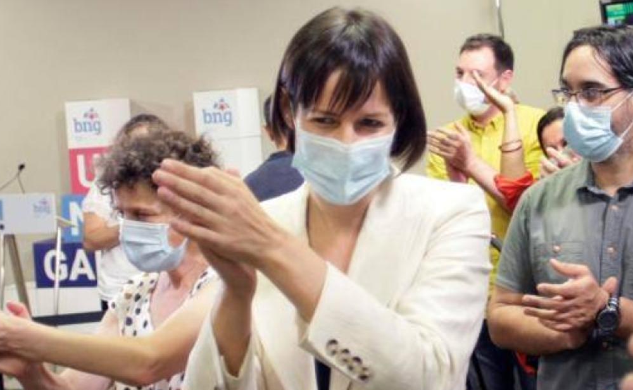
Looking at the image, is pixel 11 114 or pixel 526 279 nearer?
pixel 526 279

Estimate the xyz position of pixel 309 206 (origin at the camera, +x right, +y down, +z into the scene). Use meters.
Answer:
(-0.01, 0.02, 1.42)

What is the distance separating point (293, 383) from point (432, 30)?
5140 mm

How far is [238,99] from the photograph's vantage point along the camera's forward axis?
20.8 ft

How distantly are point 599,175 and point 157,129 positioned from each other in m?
1.03

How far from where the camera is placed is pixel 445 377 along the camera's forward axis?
1.18m

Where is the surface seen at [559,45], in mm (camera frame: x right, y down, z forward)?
(1595, -983, 5805)

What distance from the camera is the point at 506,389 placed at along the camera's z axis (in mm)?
3502

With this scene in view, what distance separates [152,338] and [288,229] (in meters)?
0.45

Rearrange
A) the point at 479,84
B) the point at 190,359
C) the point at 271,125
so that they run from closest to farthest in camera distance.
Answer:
the point at 190,359
the point at 271,125
the point at 479,84

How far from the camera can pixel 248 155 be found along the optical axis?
6319mm

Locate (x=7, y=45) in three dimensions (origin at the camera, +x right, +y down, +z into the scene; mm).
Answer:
(-2438, -1185, 7092)

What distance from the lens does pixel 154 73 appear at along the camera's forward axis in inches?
267

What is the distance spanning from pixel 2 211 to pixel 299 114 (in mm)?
3752

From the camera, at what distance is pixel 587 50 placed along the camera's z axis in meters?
2.09

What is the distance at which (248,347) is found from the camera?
121 centimetres

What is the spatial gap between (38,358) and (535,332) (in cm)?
100

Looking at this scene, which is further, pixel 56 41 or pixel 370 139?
pixel 56 41

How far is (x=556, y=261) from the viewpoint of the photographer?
68.7 inches

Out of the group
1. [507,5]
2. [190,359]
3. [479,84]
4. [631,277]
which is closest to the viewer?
[190,359]

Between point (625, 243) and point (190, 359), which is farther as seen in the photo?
point (625, 243)

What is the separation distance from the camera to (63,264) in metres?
6.02

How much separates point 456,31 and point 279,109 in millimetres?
4819
